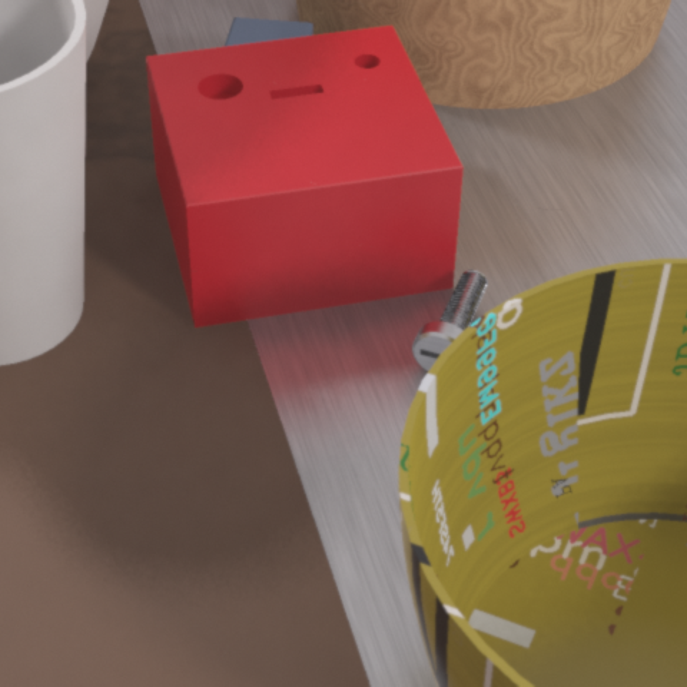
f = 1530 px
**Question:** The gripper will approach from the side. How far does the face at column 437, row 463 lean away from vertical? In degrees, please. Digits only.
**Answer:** 9

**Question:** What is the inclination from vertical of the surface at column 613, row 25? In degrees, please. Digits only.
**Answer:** 6

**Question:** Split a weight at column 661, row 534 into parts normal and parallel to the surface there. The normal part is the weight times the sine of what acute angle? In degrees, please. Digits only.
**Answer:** 90

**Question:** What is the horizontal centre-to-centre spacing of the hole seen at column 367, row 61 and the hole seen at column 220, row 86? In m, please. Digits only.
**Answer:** 0.05

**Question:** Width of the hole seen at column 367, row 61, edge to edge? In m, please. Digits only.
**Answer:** 0.01

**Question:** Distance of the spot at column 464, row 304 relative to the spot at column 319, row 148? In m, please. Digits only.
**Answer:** 0.07

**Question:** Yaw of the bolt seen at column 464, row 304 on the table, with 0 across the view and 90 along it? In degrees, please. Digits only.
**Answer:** 70

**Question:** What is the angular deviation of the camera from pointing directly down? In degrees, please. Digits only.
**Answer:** 47

